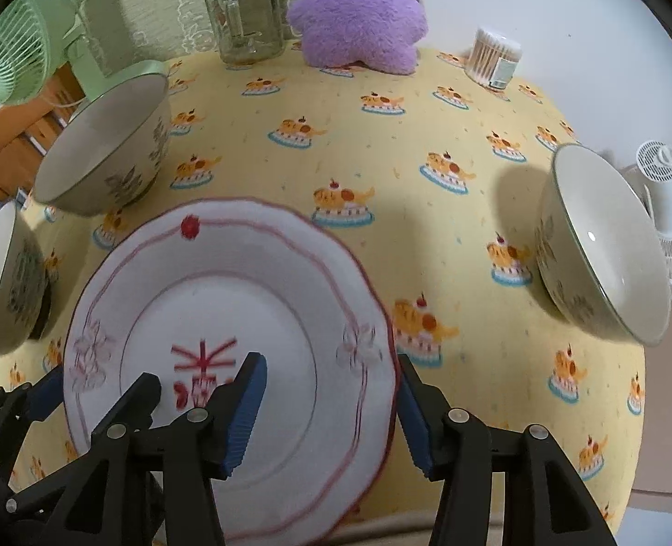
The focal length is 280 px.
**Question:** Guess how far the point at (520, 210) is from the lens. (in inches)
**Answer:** 6.9 inches

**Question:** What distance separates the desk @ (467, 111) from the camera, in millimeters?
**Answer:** 219 millimeters

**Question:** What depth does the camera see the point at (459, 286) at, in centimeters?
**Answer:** 15.3 centimeters

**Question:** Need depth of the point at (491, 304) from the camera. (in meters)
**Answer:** 0.149 meters

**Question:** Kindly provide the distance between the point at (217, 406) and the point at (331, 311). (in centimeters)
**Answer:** 6.1 centimeters

